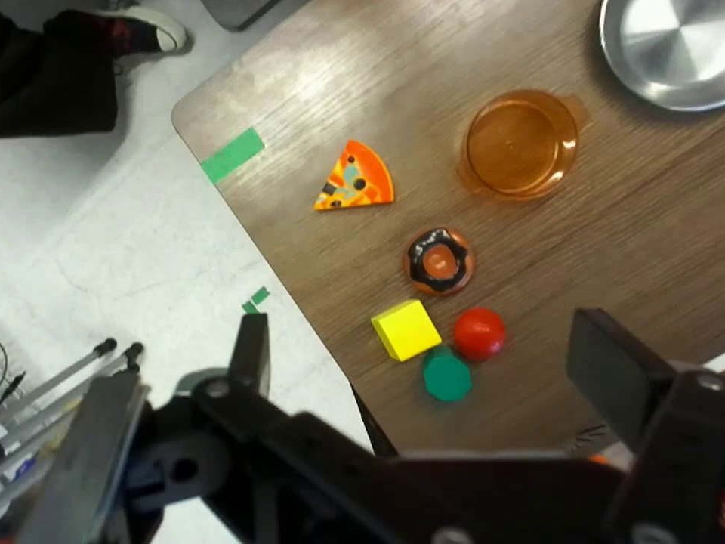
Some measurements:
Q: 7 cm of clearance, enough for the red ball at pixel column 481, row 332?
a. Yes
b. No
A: a
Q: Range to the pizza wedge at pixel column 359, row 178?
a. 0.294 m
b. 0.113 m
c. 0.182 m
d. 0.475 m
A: d
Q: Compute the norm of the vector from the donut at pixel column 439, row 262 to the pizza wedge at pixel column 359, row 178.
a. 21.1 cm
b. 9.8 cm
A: b
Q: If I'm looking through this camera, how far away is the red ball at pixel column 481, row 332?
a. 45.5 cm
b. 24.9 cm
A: a
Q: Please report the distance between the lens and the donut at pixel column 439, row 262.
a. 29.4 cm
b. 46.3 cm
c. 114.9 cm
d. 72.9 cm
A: b
